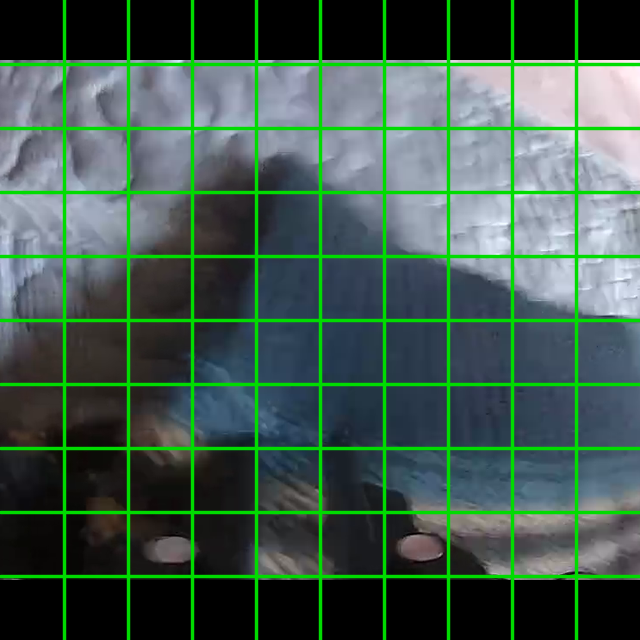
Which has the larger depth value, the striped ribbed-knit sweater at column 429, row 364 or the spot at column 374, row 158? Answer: The spot at column 374, row 158.
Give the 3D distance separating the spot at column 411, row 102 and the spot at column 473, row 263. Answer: 8.5 centimeters.
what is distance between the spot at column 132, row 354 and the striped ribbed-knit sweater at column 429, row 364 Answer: 10.1 centimeters.
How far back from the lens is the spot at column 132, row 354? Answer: 13.4 centimeters.
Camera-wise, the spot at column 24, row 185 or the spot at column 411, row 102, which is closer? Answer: The spot at column 24, row 185.
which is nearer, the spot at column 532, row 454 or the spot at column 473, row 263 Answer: The spot at column 532, row 454.
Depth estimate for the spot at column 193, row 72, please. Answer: 17.1 centimeters.
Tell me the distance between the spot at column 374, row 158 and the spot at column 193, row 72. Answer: 8.2 centimeters.
